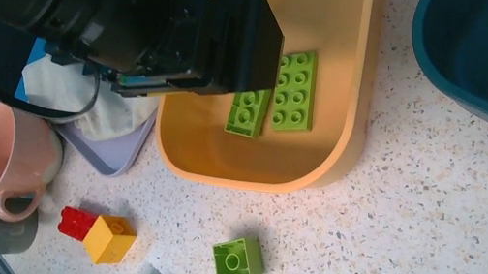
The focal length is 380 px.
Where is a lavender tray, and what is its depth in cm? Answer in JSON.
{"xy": [111, 149], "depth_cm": 43.8}
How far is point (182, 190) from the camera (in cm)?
36.9
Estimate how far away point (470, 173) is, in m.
0.235
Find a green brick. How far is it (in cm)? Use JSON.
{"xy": [237, 260], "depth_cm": 30.5}
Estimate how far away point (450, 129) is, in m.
0.247
